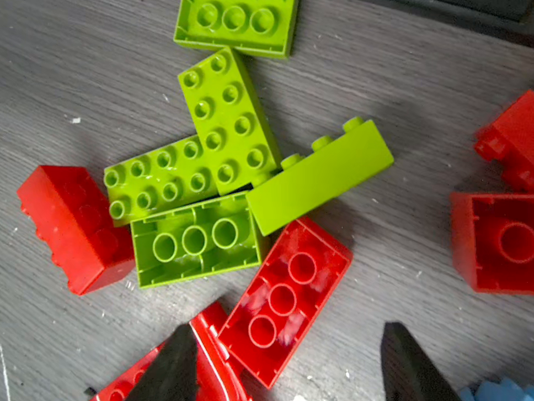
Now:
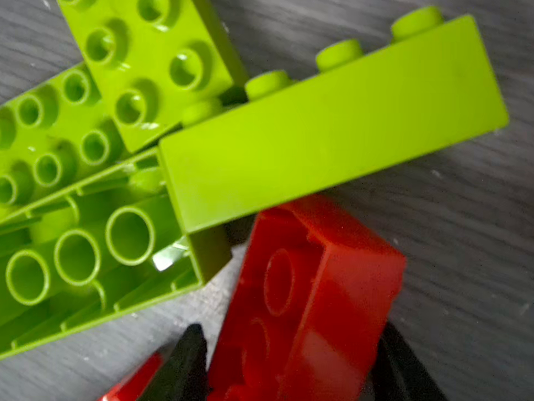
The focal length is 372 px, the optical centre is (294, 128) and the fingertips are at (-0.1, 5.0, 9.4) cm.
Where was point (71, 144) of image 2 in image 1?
[182, 179]
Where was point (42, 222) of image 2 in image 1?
[162, 220]
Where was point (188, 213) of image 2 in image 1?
[261, 226]
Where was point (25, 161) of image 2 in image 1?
[153, 185]
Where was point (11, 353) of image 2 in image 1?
[151, 285]
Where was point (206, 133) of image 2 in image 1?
[265, 189]
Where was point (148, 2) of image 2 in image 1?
[239, 124]
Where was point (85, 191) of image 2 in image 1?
[204, 207]
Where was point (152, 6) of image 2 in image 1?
[241, 126]
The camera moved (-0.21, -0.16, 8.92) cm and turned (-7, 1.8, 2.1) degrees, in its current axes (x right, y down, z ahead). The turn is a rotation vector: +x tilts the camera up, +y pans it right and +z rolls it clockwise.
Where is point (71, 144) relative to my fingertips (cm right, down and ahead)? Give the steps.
Same point in image 1: (182, 179)
Lens distortion: small
Without the rotation = (182, 179) rotated by (7, -1.8, -2.1) degrees = (171, 138)
Shift in x = 171 - 71 = 100 px
Pixels from centre = 171 - 294 = -123 px
Depth = (focal length * move right - pixels from centre * move ahead) / shift = (372 * (-0.21) - (-123) * 8.92) / 100 = (-78.12 - (-1097.16)) / 100 = 1019.04 / 100 = 10.2 cm
Right of the camera = (x - centre x) * depth / focal length = (71 - 294) * 10.2 / 372 = -6.1 cm
Down from the camera = (y - centre y) * depth / focal length = (144 - 128) * 10.2 / 372 = 0.4 cm
From the fingertips = (right, down, depth) - fingertips = (-6.1, 0.4, 10.2) - (-0.1, 5.0, 9.4) = (-6.0, -4.6, 0.8) cm
Between the fingers? no
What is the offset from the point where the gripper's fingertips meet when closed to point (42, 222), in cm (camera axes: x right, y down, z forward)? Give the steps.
Same point in image 1: (162, 220)
Lens distortion: small
Without the rotation = (162, 220) rotated by (7, -1.8, -2.1) degrees = (155, 179)
Shift in x = 155 - 42 = 113 px
Pixels from centre = 155 - 294 = -139 px
Depth = (focal length * move right - pixels from centre * move ahead) / shift = (372 * (-0.21) - (-139) * 8.92) / 113 = (-78.12 - (-1239.88)) / 113 = 1161.76 / 113 = 10.3 cm
Right of the camera ≈ -7.0 cm
Down from the camera ≈ 2.4 cm
From the fingertips = (right, down, depth) - fingertips = (-7.0, 2.4, 10.3) - (-0.1, 5.0, 9.4) = (-6.9, -2.6, 0.9) cm
Between the fingers? no
